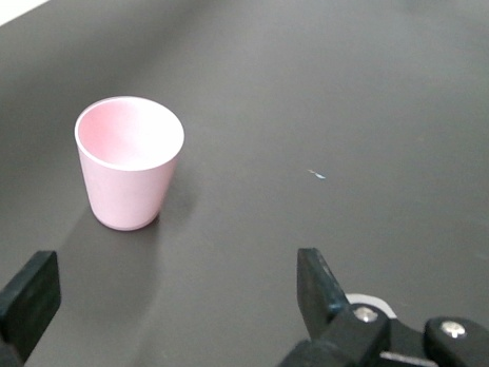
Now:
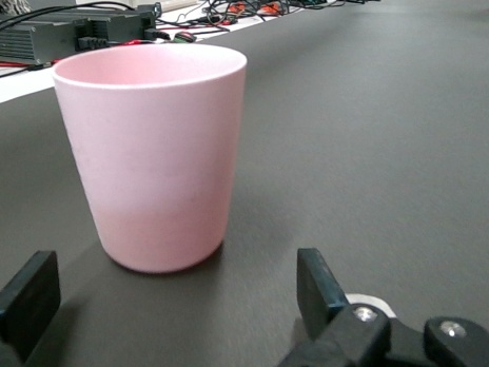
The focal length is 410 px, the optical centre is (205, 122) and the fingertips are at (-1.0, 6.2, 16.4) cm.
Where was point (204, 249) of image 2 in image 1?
[152, 215]
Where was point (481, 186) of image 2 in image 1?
[297, 168]
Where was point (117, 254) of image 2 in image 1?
[103, 217]
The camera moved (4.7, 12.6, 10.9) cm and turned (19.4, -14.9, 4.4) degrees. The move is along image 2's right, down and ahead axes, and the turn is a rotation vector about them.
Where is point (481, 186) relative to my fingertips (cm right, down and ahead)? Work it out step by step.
In image 1: (297, 168)
Lens distortion: small
With the camera's turn undone = (297, 168) rotated by (-19.4, 14.9, -4.4) degrees = (448, 321)
Disparity in y = 321 - 186 = 135 px
Pixels from centre = 321 - 122 = 199 px
Depth = (focal length * move down - pixels from centre * move ahead) / disparity = (410 * 12.6 - 199 * 10.9) / 135 = (5166 - 2169.1) / 135 = 2996.9 / 135 = 22.2 cm
Right of the camera: about 15.1 cm
Down from the camera: about 3.5 cm
Offset = (right, down, depth) - fingertips = (15.1, 3.5, 22.2) - (-1.0, 6.2, 16.4) = (16.1, -2.7, 5.8) cm
Is that point where the fingertips would close? no
